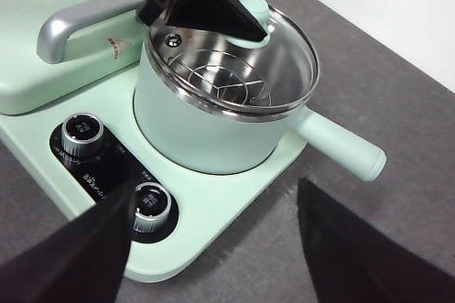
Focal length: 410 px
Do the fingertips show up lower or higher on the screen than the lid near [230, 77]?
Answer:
lower
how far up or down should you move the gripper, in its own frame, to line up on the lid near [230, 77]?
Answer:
0.060 metres down
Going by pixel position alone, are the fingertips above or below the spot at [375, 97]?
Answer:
below
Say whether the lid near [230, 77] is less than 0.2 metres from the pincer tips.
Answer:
no
